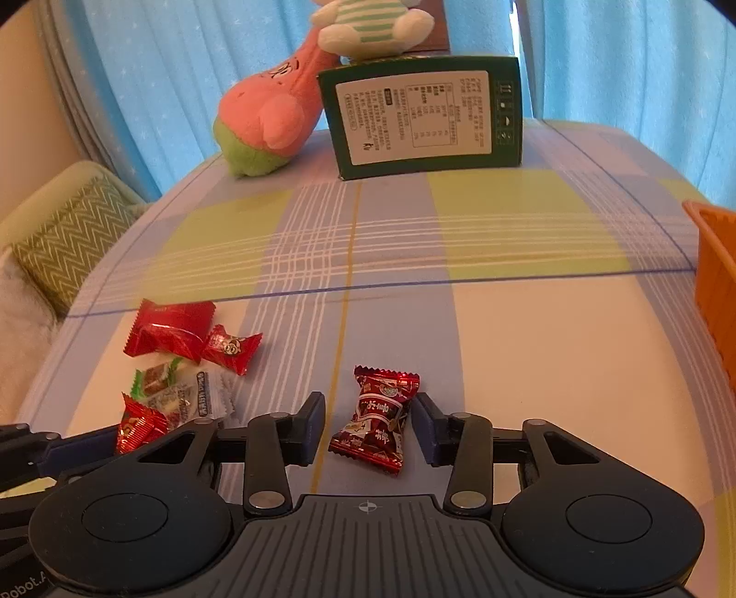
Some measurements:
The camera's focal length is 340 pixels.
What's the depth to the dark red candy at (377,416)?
Maybe 15.6 cm.
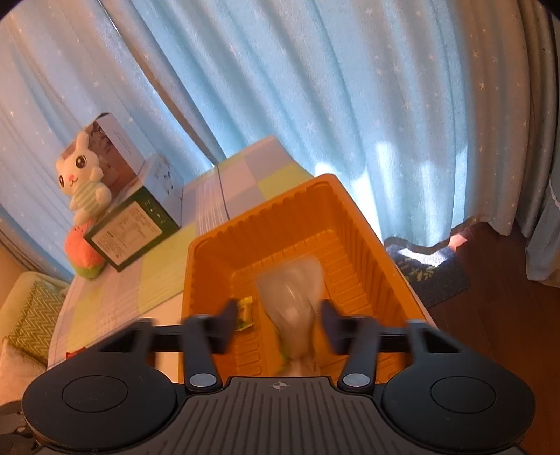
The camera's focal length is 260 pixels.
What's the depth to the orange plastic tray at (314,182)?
Maybe 32.0 cm.
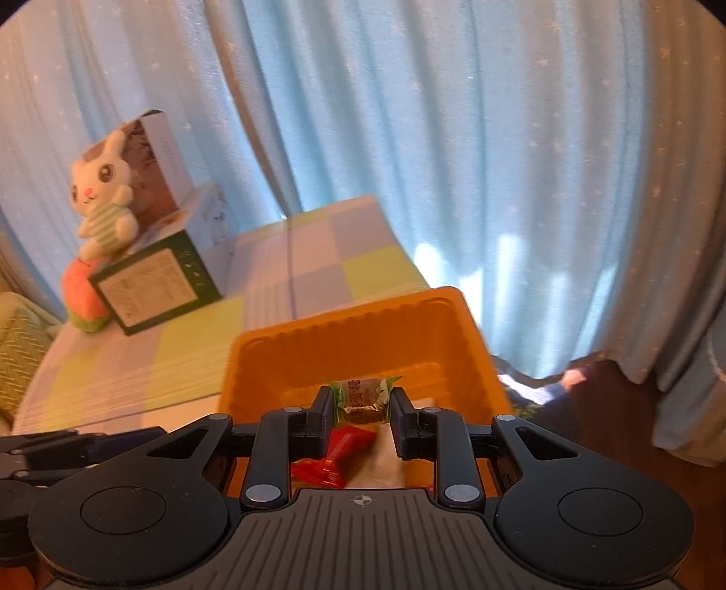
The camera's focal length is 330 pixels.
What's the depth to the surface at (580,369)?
Maybe 103.8 cm.
